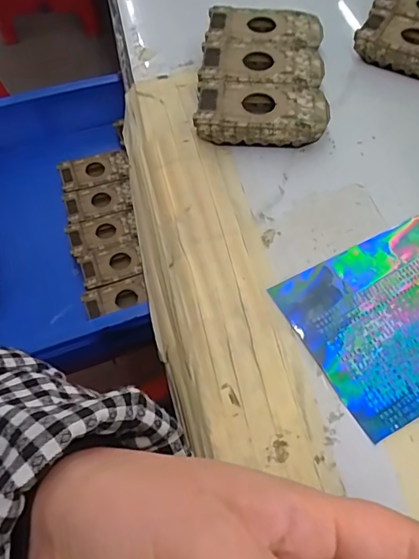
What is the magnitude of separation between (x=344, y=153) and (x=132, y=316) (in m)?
0.261

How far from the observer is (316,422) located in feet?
0.821

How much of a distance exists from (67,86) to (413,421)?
0.601 metres

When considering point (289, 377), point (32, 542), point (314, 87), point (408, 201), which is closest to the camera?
point (32, 542)

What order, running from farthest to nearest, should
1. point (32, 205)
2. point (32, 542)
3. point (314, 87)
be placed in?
1. point (32, 205)
2. point (314, 87)
3. point (32, 542)

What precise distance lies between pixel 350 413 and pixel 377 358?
37mm

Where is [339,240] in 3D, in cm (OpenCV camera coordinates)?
(8.7, -2.6, 30.8)

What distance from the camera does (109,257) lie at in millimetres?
573

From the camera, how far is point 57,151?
67.6 cm

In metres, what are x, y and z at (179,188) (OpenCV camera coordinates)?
(-0.020, -0.063, 0.326)

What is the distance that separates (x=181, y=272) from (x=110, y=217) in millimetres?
335

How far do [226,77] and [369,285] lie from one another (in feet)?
0.640

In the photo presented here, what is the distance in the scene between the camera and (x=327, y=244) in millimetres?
307

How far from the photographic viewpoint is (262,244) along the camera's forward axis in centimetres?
30.8

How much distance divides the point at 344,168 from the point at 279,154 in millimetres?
50

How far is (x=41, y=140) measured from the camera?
2.197ft

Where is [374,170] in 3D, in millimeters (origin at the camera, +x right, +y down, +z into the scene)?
(123, -81, 340)

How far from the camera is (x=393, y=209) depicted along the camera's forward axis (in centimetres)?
31.9

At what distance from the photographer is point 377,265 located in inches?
11.65

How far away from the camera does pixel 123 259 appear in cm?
57.2

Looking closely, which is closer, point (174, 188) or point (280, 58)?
point (174, 188)

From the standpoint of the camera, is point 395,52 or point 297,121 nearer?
point 297,121

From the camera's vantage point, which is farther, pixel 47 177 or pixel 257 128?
pixel 47 177
